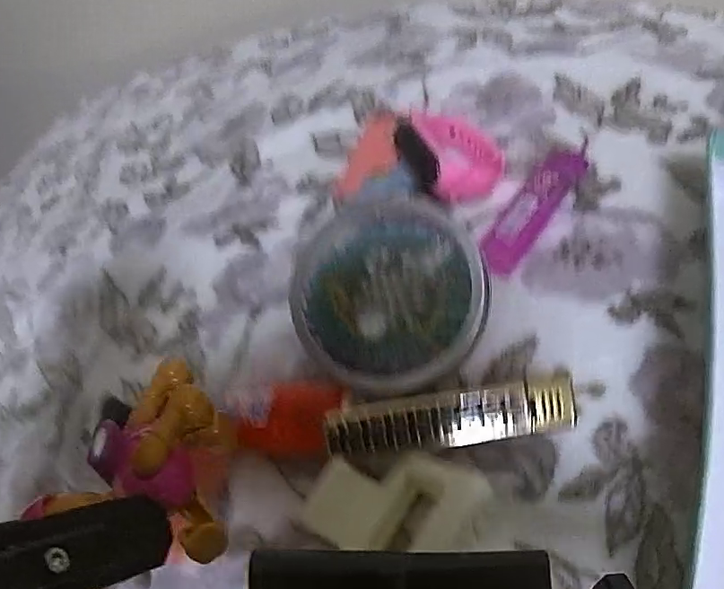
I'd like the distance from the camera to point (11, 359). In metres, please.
~0.347 m
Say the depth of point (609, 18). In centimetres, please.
~35.4 cm
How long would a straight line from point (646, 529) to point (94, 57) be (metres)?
~0.876 m
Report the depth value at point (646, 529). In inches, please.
~5.6 in
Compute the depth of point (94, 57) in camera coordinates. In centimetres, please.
~71.4 cm
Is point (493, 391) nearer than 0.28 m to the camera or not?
Yes
